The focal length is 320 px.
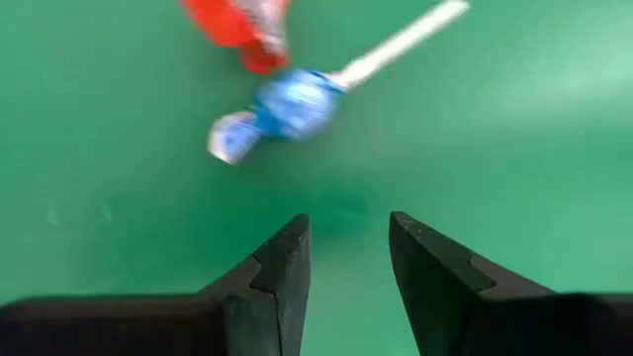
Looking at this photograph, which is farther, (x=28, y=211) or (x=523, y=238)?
(x=523, y=238)

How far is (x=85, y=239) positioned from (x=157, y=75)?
0.056 m

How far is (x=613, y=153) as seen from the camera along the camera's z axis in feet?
0.491

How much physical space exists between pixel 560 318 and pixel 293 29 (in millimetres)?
104

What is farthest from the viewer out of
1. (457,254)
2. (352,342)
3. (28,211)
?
(352,342)

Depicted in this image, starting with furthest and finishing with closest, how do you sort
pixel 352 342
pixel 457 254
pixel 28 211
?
pixel 352 342 → pixel 28 211 → pixel 457 254

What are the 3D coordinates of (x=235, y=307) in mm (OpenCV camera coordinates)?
(-10, 16, 40)

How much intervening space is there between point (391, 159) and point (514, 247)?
72 millimetres

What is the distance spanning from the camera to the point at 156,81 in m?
0.100

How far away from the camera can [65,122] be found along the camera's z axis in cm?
9.5

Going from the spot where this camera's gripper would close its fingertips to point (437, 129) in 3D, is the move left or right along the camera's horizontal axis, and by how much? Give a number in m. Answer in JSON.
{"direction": "right", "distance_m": 0.037}

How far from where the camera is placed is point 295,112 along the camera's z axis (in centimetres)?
9.8

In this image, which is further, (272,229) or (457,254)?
(272,229)

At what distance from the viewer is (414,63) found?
121 mm

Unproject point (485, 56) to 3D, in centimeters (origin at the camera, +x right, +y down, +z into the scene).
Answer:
(6.8, -4.8, 12.8)

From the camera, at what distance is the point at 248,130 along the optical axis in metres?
0.101

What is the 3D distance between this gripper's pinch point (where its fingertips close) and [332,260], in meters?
0.017

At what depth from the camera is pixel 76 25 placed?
9.4 centimetres

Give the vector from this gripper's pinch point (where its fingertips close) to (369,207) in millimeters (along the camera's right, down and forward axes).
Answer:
(10, -7, 13)

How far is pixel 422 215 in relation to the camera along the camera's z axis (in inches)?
5.04

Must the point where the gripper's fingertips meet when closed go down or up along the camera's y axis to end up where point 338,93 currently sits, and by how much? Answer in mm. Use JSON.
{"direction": "up", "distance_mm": 48}

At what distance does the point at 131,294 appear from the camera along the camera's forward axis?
0.104 metres

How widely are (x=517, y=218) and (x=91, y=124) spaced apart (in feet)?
0.543

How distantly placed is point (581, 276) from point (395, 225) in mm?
121

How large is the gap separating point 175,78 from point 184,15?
20 millimetres

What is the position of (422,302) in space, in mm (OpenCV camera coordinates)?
(26, 31, 79)

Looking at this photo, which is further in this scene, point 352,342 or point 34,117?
point 352,342
